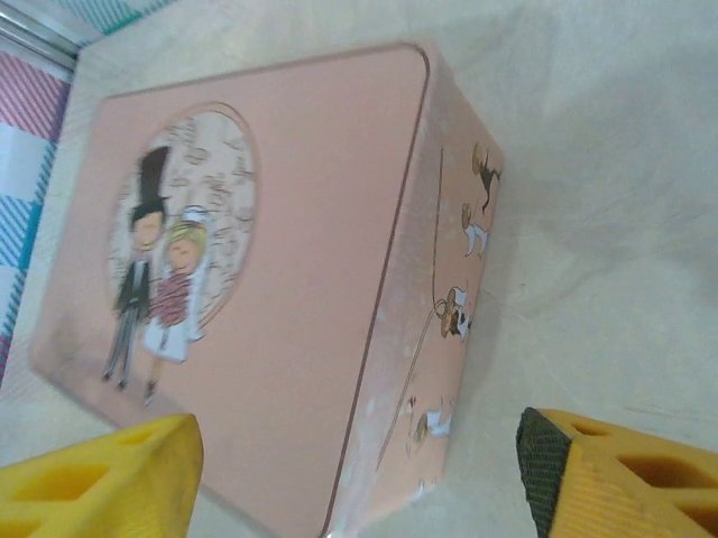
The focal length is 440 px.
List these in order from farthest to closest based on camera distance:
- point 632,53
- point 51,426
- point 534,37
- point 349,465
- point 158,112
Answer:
1. point 51,426
2. point 158,112
3. point 534,37
4. point 632,53
5. point 349,465

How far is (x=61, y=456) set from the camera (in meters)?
0.07

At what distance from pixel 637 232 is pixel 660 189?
19 millimetres

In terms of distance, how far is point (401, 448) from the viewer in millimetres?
165

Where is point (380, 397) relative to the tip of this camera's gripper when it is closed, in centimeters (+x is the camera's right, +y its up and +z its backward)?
(0.7, -0.7, -5.3)

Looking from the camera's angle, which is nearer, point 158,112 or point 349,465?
point 349,465

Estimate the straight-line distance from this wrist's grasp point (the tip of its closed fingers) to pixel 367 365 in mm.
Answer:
45

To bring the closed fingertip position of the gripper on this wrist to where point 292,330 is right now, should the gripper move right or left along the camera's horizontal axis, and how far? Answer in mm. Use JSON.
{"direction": "left", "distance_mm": 23}

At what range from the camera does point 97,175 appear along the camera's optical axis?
0.27 meters

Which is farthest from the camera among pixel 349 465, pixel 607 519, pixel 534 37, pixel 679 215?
pixel 534 37

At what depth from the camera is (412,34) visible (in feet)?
0.85

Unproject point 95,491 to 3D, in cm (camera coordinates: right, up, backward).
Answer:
(-3.7, -3.1, -6.2)

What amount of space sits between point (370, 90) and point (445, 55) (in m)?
0.11

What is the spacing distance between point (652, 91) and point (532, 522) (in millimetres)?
187

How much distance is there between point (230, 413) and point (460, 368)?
0.10 m

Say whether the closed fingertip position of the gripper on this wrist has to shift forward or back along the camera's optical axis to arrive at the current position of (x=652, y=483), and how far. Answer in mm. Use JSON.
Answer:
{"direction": "back", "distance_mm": 20}

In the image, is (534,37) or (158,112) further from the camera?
(158,112)

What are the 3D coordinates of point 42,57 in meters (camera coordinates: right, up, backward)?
(-0.410, 0.280, -0.574)

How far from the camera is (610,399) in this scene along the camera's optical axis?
0.565 ft

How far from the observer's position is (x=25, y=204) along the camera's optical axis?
569 mm

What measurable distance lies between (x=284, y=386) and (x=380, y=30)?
0.752 feet

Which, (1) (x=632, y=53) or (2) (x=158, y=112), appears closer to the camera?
(1) (x=632, y=53)

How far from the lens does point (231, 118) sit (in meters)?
0.20

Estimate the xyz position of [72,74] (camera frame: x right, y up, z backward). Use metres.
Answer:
(-0.389, 0.271, -0.603)

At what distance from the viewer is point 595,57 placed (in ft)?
0.65

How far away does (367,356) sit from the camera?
0.14 m

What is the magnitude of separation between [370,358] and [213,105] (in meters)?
0.15
